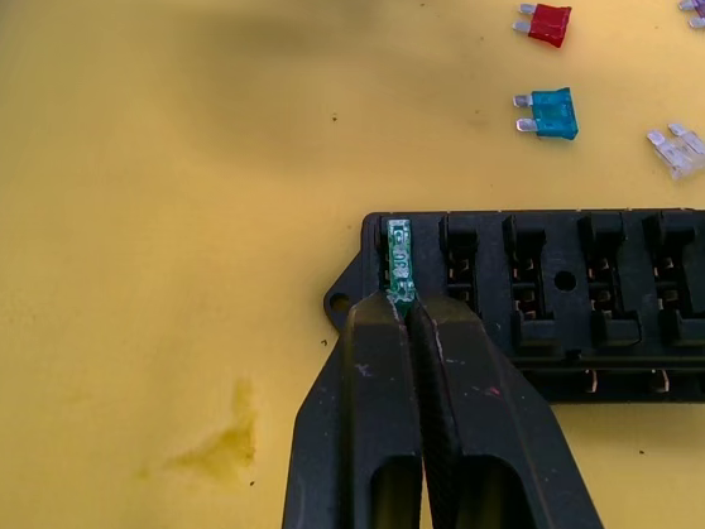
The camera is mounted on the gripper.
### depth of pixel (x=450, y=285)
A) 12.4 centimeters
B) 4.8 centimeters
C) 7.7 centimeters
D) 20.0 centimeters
A) 12.4 centimeters

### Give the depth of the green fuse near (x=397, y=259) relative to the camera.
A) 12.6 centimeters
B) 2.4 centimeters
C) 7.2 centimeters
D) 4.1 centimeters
A) 12.6 centimeters

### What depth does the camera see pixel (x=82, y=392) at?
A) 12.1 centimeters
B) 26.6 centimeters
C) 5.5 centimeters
A) 12.1 centimeters

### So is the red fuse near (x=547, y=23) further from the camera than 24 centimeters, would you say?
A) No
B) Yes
A) No

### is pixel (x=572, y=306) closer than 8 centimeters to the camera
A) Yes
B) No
B) No

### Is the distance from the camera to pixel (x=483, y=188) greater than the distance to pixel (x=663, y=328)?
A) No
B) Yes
B) Yes

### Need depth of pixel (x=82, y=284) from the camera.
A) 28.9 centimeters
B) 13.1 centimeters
B) 13.1 centimeters

